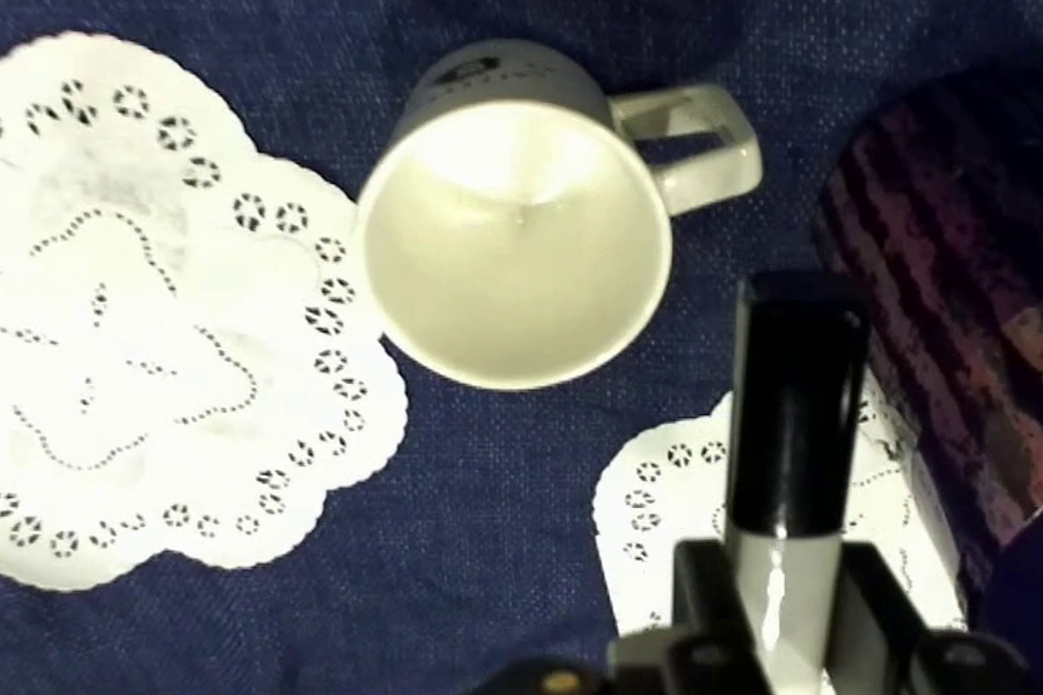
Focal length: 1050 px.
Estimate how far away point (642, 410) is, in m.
0.469
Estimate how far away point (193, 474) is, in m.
0.469
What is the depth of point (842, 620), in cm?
16.0
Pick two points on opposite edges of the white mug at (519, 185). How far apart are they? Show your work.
True size: about 9.7 cm
Edges: (408, 99), (662, 297)
Size in pixels = sqrt((662 - 408)^2 + (297 - 99)^2) = 322 px
